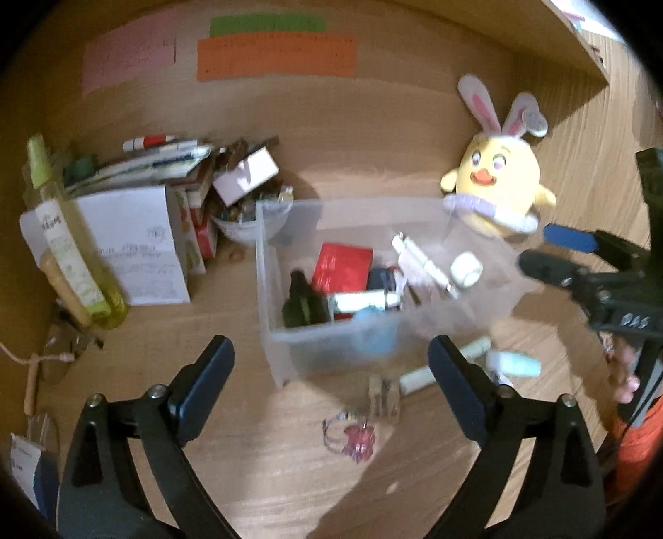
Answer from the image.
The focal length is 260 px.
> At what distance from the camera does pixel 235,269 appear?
29.0 cm
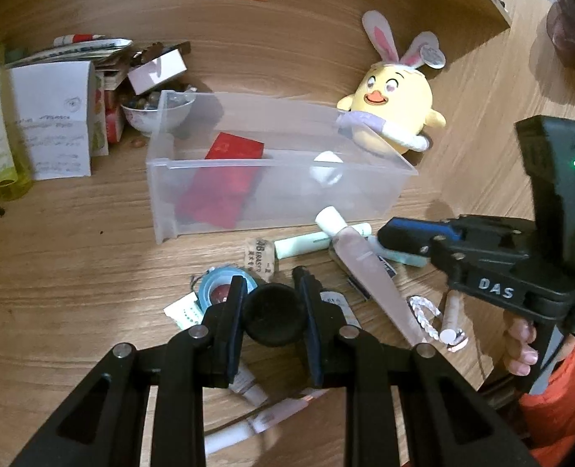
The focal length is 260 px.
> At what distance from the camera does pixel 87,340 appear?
12.0 cm
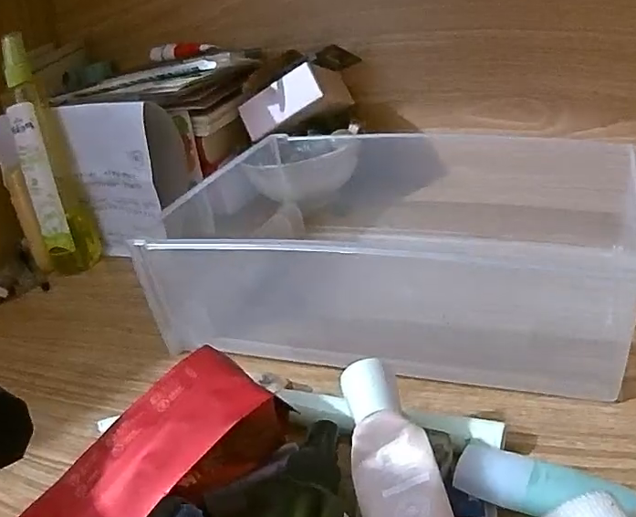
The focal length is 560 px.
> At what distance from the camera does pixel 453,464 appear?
20.4 cm
